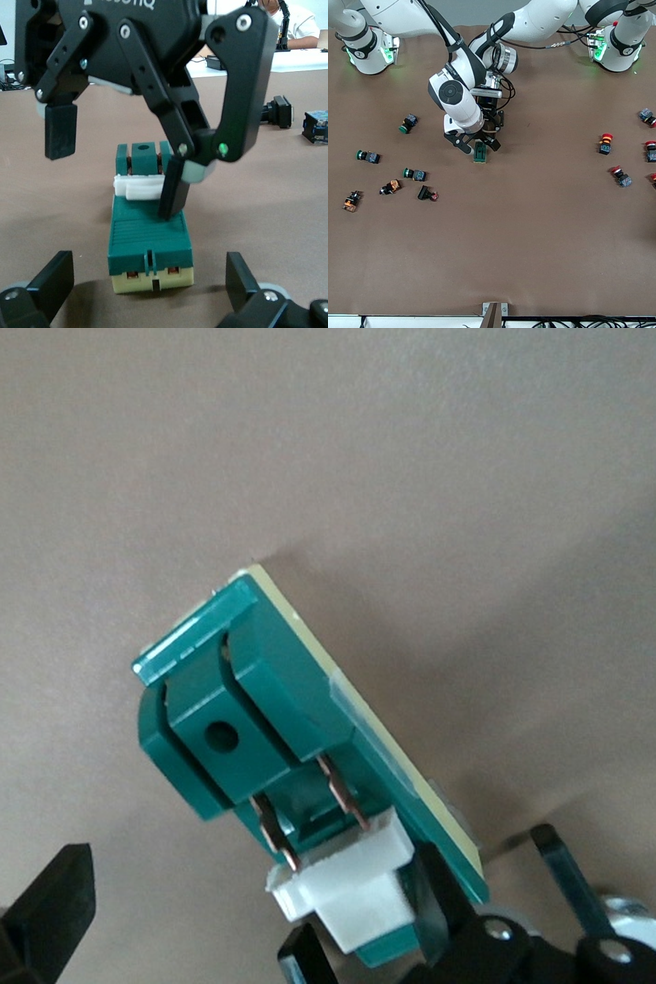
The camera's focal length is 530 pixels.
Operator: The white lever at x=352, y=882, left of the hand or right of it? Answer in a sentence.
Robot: Relative to the gripper, the white lever at x=352, y=882 is on the right.
